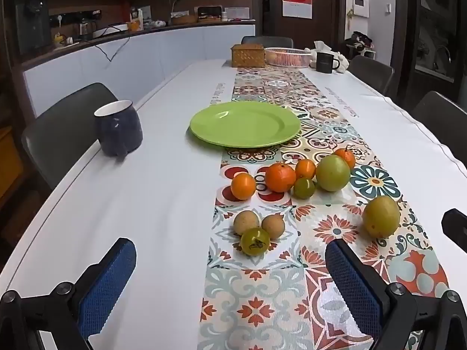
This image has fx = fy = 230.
Along the camera axes (x right, y down, z forward), how far is the yellow-green pear from the camera in each direction? Give signed values in m.

(0.165, 0.046, 0.210)

